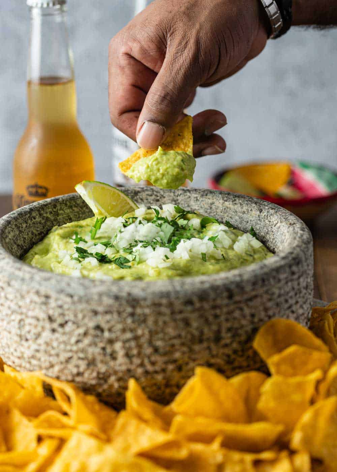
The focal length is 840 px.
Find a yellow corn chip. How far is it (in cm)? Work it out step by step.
Pixel: (228, 433)
Endpoints: (170, 427), (277, 438)
Apparent size = √((277 - 170)² + (438 - 427)²) = 108 px
True size ≈ 5.4 cm
Distance = focal length × true size / apparent size = 840 × 5.4 / 108 = 42.0 cm
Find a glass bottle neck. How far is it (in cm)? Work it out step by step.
Pixel: (50, 67)
Endpoints: (48, 7), (53, 121)
Apparent size = √((53 - 48)² + (121 - 7)²) = 114 px
True size ≈ 9.8 cm
Distance = focal length × true size / apparent size = 840 × 9.8 / 114 = 72.2 cm
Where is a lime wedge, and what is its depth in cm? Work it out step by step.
Pixel: (104, 199)
Endpoints: (75, 186), (132, 210)
Apparent size = √((132 - 75)² + (210 - 186)²) = 62 px
True size ≈ 4.2 cm
Distance = focal length × true size / apparent size = 840 × 4.2 / 62 = 56.9 cm
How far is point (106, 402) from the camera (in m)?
0.45
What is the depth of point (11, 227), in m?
0.53
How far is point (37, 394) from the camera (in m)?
0.45
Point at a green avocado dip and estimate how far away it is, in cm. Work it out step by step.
Pixel: (146, 245)
Endpoints: (30, 249), (261, 243)
Apparent size = √((261 - 30)² + (249 - 243)²) = 231 px
True size ≈ 14.2 cm
Distance = focal length × true size / apparent size = 840 × 14.2 / 231 = 51.6 cm
